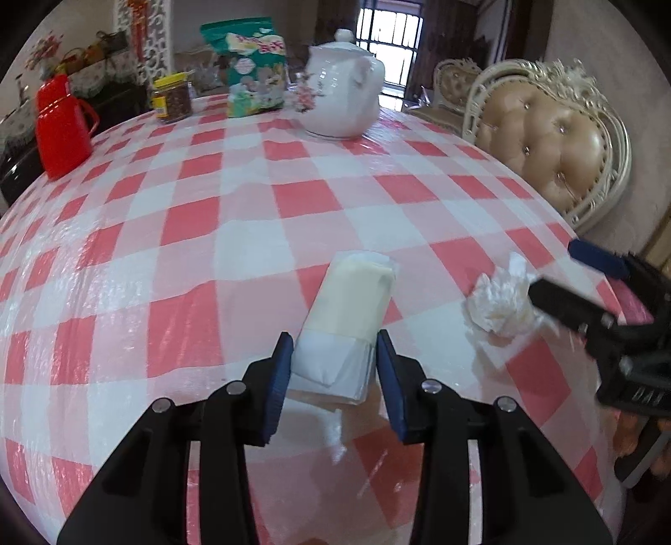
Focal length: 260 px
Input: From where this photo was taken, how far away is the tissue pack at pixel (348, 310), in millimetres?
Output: ~125 mm
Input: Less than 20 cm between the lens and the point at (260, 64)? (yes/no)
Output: No
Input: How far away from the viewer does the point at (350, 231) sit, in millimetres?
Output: ~207 mm
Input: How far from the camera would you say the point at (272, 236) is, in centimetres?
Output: ~19.6 cm
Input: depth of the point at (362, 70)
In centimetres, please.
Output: ~24.1 cm
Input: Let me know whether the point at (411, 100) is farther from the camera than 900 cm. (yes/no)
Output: No
